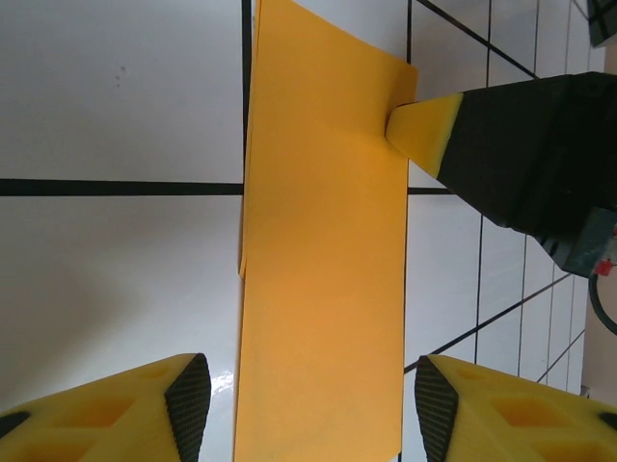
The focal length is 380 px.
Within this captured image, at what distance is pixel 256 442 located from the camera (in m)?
0.143

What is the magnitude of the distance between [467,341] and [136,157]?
24.9 centimetres

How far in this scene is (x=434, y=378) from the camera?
0.269ft

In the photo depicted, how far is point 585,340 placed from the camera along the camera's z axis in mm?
613

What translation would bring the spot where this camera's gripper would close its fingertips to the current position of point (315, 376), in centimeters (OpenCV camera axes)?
(0.2, 2.7, 6.9)

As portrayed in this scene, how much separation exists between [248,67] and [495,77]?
0.215 m

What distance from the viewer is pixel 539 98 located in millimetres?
137

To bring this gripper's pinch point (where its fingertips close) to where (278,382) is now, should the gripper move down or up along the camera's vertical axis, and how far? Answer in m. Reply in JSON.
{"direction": "down", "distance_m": 0.024}

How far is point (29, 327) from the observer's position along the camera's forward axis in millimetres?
91

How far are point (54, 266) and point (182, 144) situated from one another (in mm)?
48

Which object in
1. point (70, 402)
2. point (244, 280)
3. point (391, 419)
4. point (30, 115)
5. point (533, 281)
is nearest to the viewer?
point (70, 402)

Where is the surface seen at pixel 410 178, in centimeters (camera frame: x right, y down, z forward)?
(5.5, -2.9, 20.2)

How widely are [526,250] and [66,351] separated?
36.2cm

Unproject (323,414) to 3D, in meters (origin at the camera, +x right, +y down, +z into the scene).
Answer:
(0.007, 0.080, 0.168)

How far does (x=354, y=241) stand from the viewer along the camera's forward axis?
0.570 feet

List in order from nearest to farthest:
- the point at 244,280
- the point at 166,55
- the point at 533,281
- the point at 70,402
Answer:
the point at 70,402 → the point at 166,55 → the point at 244,280 → the point at 533,281

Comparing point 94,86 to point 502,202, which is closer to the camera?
point 94,86

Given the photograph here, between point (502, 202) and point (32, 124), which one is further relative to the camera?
point (502, 202)

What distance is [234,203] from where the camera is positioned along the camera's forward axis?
0.129 meters

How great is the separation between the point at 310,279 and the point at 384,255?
5.1cm

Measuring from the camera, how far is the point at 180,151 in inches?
4.51

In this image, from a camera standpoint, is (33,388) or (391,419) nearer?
(33,388)

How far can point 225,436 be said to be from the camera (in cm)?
13.3

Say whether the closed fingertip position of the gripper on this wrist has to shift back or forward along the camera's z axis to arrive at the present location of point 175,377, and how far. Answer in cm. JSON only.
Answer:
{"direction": "back", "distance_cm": 1.8}

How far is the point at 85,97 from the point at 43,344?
6.3 cm

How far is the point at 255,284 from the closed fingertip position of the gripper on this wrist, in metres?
0.050

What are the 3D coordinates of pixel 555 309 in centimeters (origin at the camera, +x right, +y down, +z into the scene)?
(28.5, 8.7, 43.2)
